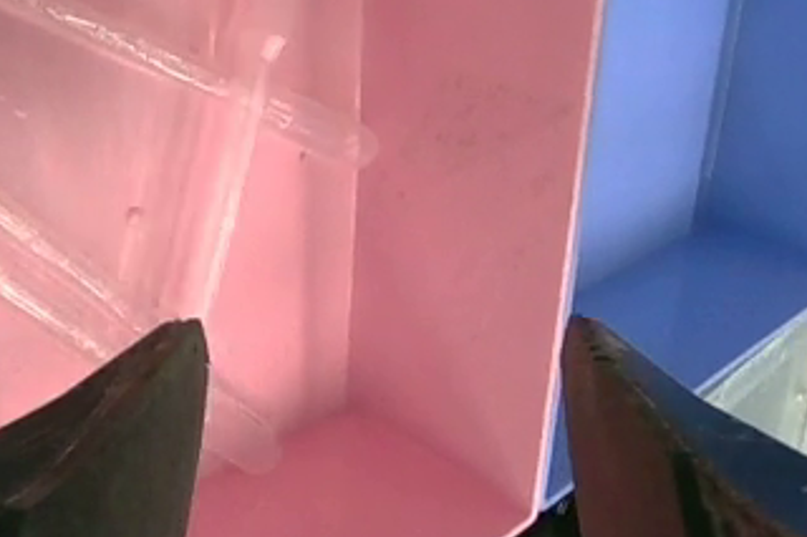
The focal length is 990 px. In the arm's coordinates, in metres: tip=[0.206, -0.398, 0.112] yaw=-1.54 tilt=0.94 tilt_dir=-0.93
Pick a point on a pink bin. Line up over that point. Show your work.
Pink bin: at (84, 79)
Where the gripper would land: (60, 202)
Offset right in the image ≈ 0.009 m
Offset up in the image ≈ 0.025 m
Image right, in the arm's axes = (cos(yaw), sin(yaw)) = (cos(-1.54), sin(-1.54)) = (0.031, -1.000)
Image up, in the arm's axes = (-sin(yaw), cos(yaw)) = (1.000, 0.031)
Move = offset right · image right + offset up · image up = 0.009 · (0.031, -1.000) + 0.025 · (1.000, 0.031) = (0.025, -0.008) m
New position = tip + move = (0.206, -0.398) + (0.025, -0.008) = (0.231, -0.406) m
Length of the move = √(0.025² + (-0.008)²) = 0.026 m
Already lined up (within 0.02 m)? 0.026 ≥ 0.02, so no
